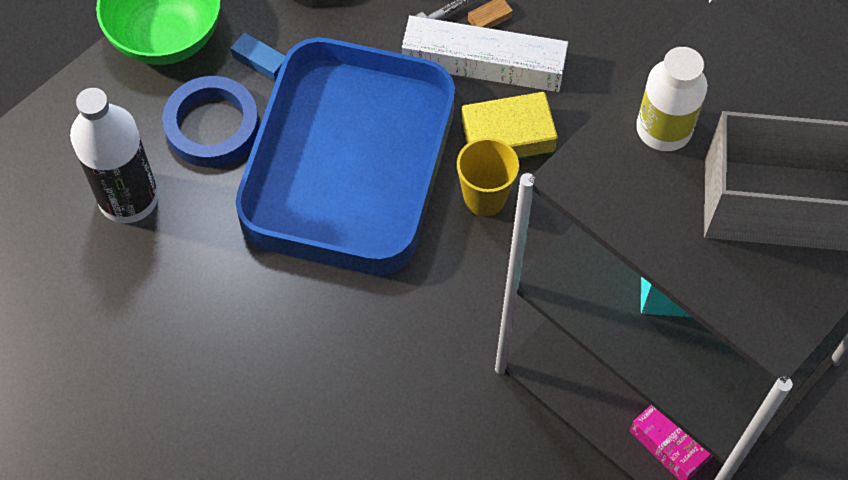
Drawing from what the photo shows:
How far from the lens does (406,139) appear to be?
1645mm

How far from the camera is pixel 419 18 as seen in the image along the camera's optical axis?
1674 mm

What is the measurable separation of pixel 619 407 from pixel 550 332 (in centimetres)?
10.8

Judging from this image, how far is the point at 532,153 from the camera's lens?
1628 mm

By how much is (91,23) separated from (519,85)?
1.293 metres

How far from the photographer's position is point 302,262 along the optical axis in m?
1.579

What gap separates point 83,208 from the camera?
1608 mm

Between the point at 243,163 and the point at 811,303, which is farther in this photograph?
the point at 243,163

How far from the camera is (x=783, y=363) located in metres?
1.083

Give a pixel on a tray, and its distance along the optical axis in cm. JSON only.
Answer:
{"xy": [346, 156], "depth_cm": 163.5}

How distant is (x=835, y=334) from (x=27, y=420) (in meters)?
0.813

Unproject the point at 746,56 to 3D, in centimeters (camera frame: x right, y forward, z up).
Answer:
(26.9, 120.5, 15.3)

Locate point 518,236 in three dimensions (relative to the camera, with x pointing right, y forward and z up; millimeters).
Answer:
(81, 1231, 3)

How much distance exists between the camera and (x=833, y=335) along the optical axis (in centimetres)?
131.3

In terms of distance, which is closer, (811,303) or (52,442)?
(811,303)

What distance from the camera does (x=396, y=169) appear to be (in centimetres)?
162.8

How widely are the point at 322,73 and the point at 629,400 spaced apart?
1.719 feet
